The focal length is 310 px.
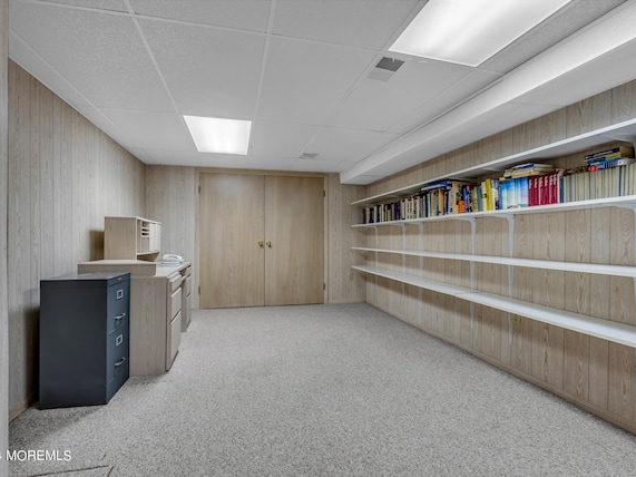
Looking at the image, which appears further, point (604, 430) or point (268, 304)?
point (268, 304)

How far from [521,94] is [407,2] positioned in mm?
1045

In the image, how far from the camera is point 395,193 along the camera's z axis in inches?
168

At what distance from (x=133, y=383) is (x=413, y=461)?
2083mm

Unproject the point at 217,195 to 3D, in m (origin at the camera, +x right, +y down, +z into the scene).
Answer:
(-1.61, -0.69, 5.04)

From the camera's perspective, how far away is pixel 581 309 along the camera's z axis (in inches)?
83.9

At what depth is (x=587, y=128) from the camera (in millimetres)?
2074

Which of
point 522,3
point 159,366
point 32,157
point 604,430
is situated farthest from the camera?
point 159,366

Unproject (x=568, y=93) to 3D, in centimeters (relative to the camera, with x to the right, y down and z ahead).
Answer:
(158, -92, 198)

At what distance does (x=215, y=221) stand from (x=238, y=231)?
1.31 ft

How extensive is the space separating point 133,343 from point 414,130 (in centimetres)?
325

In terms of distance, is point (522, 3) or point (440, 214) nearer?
point (522, 3)

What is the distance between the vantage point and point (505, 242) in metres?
2.74

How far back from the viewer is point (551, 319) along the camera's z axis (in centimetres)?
203

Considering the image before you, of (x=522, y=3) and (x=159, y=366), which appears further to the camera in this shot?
(x=159, y=366)

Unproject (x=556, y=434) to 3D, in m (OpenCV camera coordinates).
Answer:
(1.38, 1.13, 1.82)

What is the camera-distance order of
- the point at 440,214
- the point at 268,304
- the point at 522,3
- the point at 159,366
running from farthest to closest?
the point at 268,304 → the point at 440,214 → the point at 159,366 → the point at 522,3

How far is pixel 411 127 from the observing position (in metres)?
3.16

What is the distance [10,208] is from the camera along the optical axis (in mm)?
1971

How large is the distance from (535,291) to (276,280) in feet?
12.1

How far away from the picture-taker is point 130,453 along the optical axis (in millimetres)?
1654

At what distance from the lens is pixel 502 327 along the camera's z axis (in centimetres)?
275

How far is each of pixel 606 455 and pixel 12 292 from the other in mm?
3547
